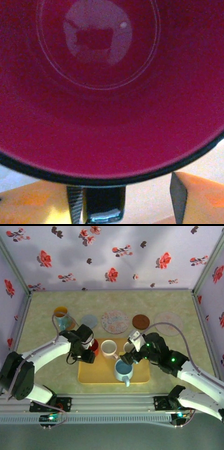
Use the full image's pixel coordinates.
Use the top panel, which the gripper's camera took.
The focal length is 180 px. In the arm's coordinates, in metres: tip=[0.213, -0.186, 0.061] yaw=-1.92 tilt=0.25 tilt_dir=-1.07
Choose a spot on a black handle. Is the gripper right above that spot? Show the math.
Black handle: pixel (99, 203)
Where the gripper would land: (117, 133)
Offset right in the image ≈ -0.014 m
Offset up in the image ≈ 0.009 m (measured in the arm's xy plane; from this camera angle, the point appears below the landing spot)
Image right, in the arm's axes = (cos(yaw), sin(yaw)) = (cos(-1.92), sin(-1.92)) = (-0.342, -0.940)
Image up, in the arm's axes = (-sin(yaw), cos(yaw)) = (0.940, -0.342)
Move = offset right × image right + offset up × image up = -0.014 × (-0.342, -0.940) + 0.009 × (0.940, -0.342) = (0.013, 0.010) m
New position = tip + move = (0.213, -0.186) + (0.013, 0.010) = (0.226, -0.176) m
Length of the move = √(0.013² + 0.010²) = 0.016 m
Lined up (within 0.02 m)? 0.016 < 0.02, so yes
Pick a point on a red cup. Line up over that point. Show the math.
Red cup: pixel (116, 70)
Where the gripper would land: (117, 133)
Offset right in the image ≈ -0.001 m
Offset up in the image ≈ 0.046 m
Image right, in the arm's axes = (cos(yaw), sin(yaw)) = (cos(-1.92), sin(-1.92)) = (-0.342, -0.940)
Image up, in the arm's axes = (-sin(yaw), cos(yaw)) = (0.940, -0.342)
Move = offset right × image right + offset up × image up = -0.001 × (-0.342, -0.940) + 0.046 × (0.940, -0.342) = (0.044, -0.015) m
New position = tip + move = (0.213, -0.186) + (0.044, -0.015) = (0.257, -0.201) m
Length of the move = √(0.044² + (-0.015)²) = 0.046 m
Lined up already (within 0.02 m)? 0.046 ≥ 0.02, so no
